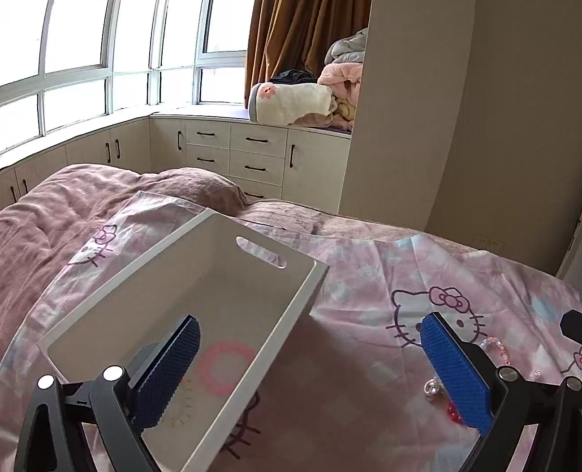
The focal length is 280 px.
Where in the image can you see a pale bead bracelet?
(184, 406)

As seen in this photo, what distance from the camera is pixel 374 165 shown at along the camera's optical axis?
101.0 cm

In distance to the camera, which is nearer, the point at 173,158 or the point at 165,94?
the point at 173,158

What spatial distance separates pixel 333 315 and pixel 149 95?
2.80 metres

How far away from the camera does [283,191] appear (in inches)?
62.41

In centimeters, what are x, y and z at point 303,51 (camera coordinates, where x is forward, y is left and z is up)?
(153.5, -6.4, 122.8)

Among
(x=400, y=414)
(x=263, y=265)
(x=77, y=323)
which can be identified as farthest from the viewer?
(x=263, y=265)

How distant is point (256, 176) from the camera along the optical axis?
1597 mm

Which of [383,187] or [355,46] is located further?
[355,46]

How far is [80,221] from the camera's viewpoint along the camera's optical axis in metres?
0.52

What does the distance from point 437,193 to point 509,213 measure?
384mm

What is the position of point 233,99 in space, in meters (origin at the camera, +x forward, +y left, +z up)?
(2.074, 0.493, 1.141)

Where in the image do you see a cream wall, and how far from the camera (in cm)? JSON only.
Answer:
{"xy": [507, 110], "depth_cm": 76.0}

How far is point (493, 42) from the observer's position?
0.65 meters

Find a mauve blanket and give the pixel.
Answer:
(14,244)

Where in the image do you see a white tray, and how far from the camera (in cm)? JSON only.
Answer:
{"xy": [319, 276], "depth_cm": 32.0}

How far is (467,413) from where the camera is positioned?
2.31 inches

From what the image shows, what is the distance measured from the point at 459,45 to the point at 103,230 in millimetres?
1170

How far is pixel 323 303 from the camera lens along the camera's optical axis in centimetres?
40.8

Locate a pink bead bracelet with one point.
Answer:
(227, 367)

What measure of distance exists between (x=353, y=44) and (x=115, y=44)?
199.1 centimetres

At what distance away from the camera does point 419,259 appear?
1.618ft
